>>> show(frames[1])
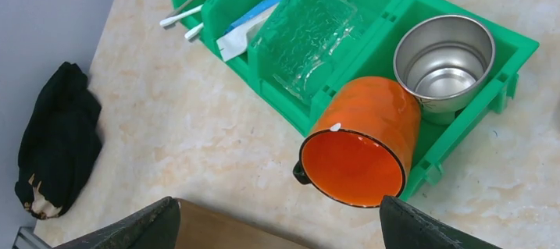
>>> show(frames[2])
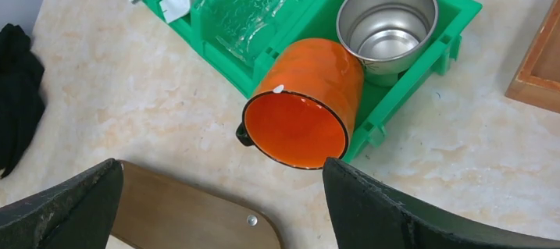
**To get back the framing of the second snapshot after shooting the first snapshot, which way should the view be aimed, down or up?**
Down

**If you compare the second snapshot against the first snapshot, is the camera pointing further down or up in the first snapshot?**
Up

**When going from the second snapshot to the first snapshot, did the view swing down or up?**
Up

